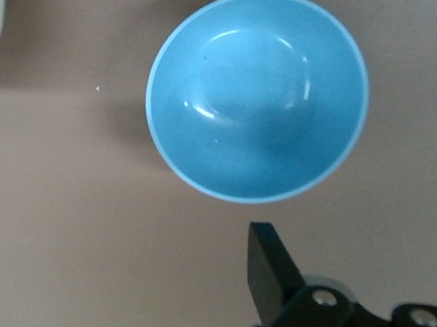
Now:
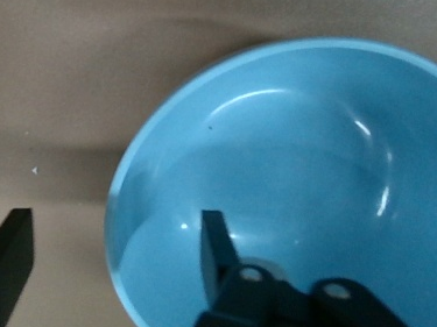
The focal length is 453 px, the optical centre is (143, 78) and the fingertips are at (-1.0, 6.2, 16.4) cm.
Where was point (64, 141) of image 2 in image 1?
[115, 68]
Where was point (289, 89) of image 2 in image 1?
[247, 29]
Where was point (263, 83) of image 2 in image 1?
[231, 24]
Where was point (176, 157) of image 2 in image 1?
[185, 74]
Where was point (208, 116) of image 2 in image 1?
[201, 48]
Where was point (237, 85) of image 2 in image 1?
[215, 25]
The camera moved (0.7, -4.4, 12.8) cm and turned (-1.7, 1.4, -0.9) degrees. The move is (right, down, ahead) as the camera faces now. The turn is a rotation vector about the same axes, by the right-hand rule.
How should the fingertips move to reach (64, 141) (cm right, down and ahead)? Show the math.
In image 1: (115, 68)
Lens distortion: small
With the camera's turn undone = (115, 68) rotated by (1.7, -1.4, 0.9) degrees = (104, 54)
Parallax in y = 54 - 141 = -87 px
Pixels from centre = 54 - 78 = -24 px
Depth = (focal length · move down - pixels from centre · move ahead) / parallax = (453 · (-4.4) - (-24) · 12.8) / (-87) = (-1993.2 - (-307.2)) / (-87) = -1686 / (-87) = 19.4 cm
Right of the camera = (x - centre x) · depth / focal length = (64 - 143) · 19.4 / 453 = -3.4 cm
Down from the camera = (y - centre y) · depth / focal length = (141 - 78) · 19.4 / 453 = 2.7 cm
Offset = (right, down, depth) - fingertips = (-3.4, 2.7, 19.4) - (-1.0, 6.2, 16.4) = (-2.4, -3.5, 3.0) cm
Would the fingertips close on that exact spot? no
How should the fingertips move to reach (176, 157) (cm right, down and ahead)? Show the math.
In image 1: (185, 74)
Lens distortion: small
With the camera's turn undone = (185, 74) rotated by (1.7, -1.4, 0.9) degrees = (174, 61)
Parallax in y = 61 - 157 = -96 px
Pixels from centre = 61 - 78 = -17 px
Depth = (focal length · move down - pixels from centre · move ahead) / parallax = (453 · (-4.4) - (-17) · 12.8) / (-96) = (-1993.2 - (-217.6)) / (-96) = -1775.6 / (-96) = 18.5 cm
Right of the camera = (x - centre x) · depth / focal length = (176 - 143) · 18.5 / 453 = 1.3 cm
Down from the camera = (y - centre y) · depth / focal length = (157 - 78) · 18.5 / 453 = 3.2 cm
Offset = (right, down, depth) - fingertips = (1.3, 3.2, 18.5) - (-1.0, 6.2, 16.4) = (2.3, -3.0, 2.1) cm
Would the fingertips close on that exact spot? no
